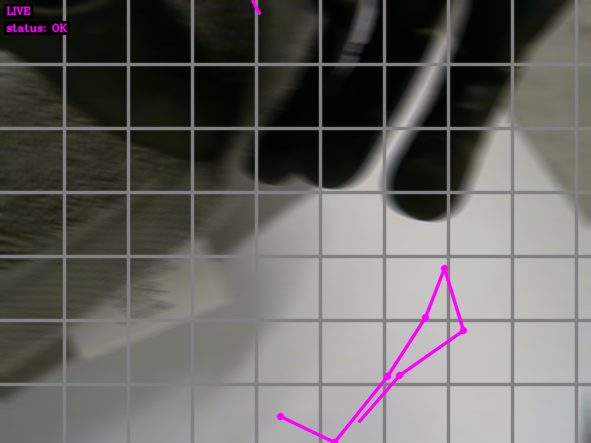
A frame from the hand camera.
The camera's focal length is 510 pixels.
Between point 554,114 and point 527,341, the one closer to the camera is point 527,341.
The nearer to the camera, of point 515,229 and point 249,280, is point 249,280.
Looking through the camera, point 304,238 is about 264 mm away.
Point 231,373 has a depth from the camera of 200 mm.
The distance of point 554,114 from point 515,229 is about 199 mm.
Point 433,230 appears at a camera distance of 357 mm.
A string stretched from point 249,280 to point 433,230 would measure 176 mm.
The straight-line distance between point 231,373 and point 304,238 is 87 mm.
